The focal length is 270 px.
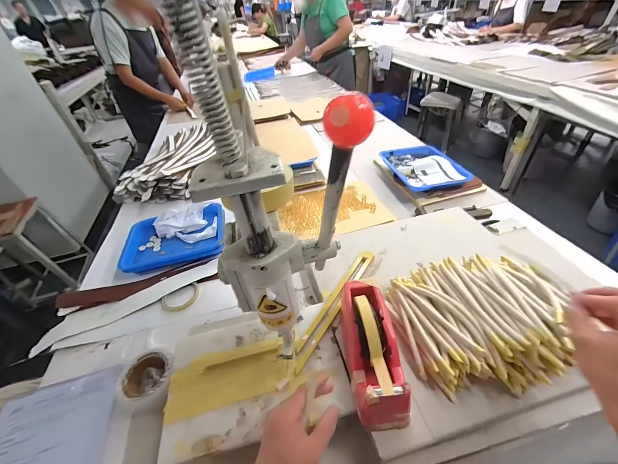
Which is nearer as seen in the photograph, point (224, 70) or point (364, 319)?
point (224, 70)

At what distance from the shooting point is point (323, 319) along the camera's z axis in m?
0.526

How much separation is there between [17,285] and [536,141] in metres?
3.012

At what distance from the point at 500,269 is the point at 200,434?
0.574 metres

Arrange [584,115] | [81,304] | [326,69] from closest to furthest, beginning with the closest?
[81,304] → [584,115] → [326,69]

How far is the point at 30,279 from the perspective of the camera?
1459mm

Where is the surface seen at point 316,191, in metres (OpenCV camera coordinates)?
(0.025, -0.138, 0.940)

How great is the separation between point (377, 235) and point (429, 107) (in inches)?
79.66

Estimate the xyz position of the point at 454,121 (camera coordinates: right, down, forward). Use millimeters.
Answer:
(1186, -897, 2228)

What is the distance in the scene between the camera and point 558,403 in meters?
0.408

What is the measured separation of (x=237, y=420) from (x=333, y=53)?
225.6 cm

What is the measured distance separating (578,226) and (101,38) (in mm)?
2893

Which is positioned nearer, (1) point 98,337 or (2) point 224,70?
(2) point 224,70

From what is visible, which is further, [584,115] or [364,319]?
[584,115]

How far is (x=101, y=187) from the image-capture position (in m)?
1.923

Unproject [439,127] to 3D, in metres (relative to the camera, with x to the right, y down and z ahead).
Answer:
(1.182, -0.944, 2.480)

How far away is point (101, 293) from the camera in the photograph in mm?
673

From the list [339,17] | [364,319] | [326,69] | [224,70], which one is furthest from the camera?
[326,69]

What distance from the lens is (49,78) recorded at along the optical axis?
175.4cm

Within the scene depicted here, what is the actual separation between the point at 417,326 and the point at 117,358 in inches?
23.35

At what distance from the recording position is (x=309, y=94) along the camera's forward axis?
1.836m

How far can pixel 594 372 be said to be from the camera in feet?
0.942

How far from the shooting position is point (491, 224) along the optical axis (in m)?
0.713
